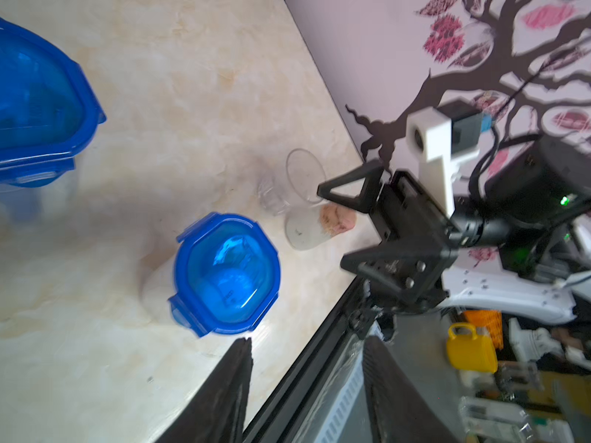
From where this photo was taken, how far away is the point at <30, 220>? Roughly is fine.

About 24 cm

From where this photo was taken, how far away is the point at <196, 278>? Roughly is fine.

About 18 cm

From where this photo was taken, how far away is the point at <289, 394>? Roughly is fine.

About 36 cm

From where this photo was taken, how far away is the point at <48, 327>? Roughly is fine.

About 23 cm

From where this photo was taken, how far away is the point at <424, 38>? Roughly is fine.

About 57 cm

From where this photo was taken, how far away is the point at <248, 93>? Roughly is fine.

About 47 cm

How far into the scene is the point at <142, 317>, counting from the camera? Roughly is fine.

About 27 cm

